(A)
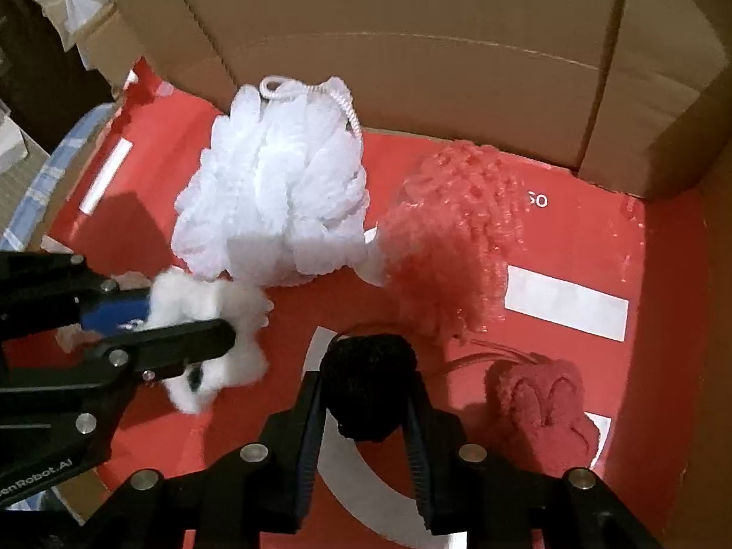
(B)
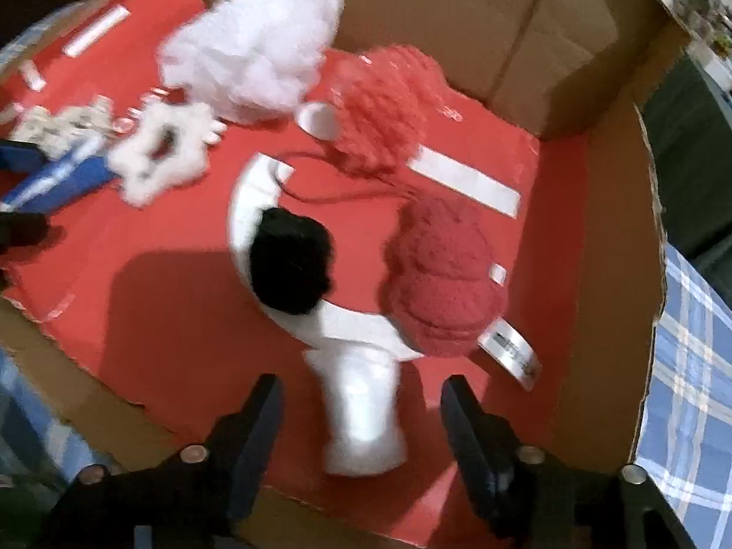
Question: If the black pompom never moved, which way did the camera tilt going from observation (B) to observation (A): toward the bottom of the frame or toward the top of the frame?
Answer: Toward the top of the frame

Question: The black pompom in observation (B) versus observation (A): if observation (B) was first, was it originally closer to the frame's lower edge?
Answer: No

